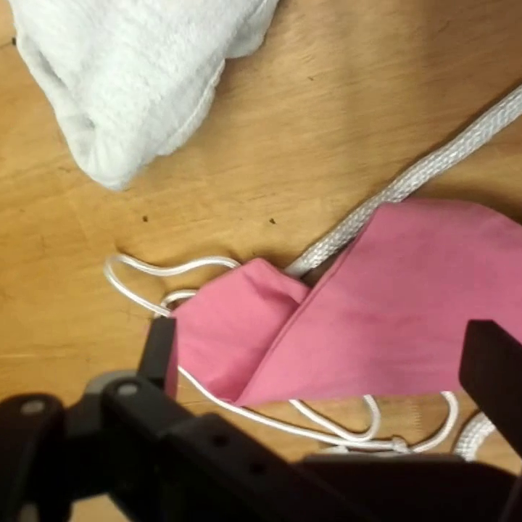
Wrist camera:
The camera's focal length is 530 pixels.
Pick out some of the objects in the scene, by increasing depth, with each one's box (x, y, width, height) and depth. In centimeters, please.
- white cloth: [10, 0, 268, 190], 25.5 cm
- thin white cord: [104, 254, 355, 200], 42.6 cm

